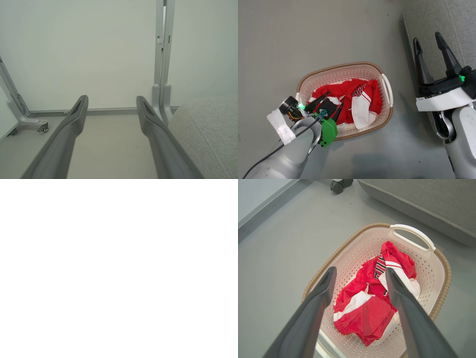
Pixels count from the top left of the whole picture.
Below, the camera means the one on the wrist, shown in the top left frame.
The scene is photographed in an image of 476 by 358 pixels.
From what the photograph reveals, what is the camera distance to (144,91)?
77.4cm

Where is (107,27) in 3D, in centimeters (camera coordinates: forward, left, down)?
(61.7, 5.7, -31.8)

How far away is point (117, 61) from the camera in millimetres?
694

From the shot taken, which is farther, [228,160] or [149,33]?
[149,33]

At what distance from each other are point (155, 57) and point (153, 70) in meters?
0.069

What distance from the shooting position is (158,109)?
76.8cm

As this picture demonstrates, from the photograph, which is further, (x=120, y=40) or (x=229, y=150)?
(x=120, y=40)

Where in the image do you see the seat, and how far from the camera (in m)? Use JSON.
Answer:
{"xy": [227, 134], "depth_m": 0.267}

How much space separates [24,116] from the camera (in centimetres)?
77.7

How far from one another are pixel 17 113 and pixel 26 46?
45.3 cm

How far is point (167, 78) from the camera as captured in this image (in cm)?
72.6

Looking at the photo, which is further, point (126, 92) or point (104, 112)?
point (104, 112)

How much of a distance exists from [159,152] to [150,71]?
0.680 metres

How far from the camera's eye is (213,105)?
0.356 m

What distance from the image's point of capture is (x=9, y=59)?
2.309 ft

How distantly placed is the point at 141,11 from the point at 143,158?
0.700 metres

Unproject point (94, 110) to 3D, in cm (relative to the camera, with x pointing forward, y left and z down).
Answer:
(85.6, 17.4, 14.8)

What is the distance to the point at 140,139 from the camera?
689 millimetres
